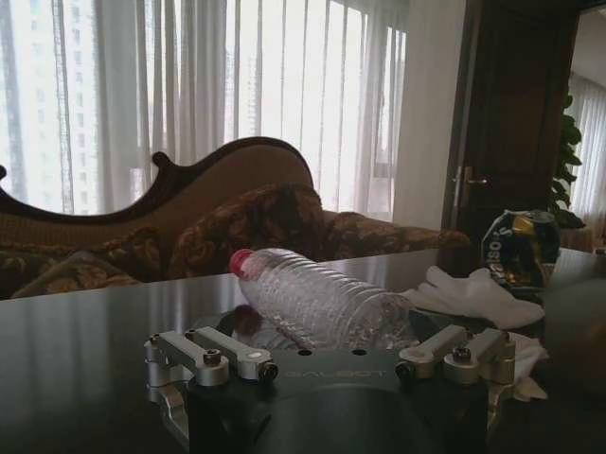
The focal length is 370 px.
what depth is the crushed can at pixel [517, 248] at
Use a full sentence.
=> The crushed can at pixel [517, 248] is at a depth of 0.44 meters.
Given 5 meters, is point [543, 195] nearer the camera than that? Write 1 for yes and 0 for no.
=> 1
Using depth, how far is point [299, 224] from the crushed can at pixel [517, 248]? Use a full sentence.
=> The Euclidean distance from point [299, 224] to the crushed can at pixel [517, 248] measures 1.24 meters.
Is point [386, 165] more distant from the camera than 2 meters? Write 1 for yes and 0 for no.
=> 1
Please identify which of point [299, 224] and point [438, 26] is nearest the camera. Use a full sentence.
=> The nearer to the camera, of point [299, 224] and point [438, 26], is point [299, 224].
